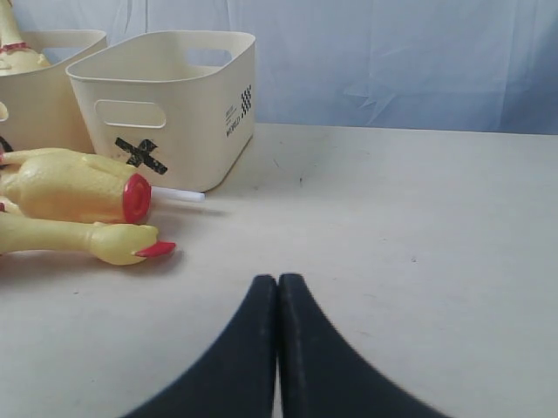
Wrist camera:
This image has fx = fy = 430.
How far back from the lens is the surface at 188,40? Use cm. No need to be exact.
66

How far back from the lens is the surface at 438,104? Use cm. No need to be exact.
76

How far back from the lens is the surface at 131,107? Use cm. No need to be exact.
46

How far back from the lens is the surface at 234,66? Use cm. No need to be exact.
49

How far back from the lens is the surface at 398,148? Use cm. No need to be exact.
61

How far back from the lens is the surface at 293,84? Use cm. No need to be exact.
80

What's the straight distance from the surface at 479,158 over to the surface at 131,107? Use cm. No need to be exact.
44

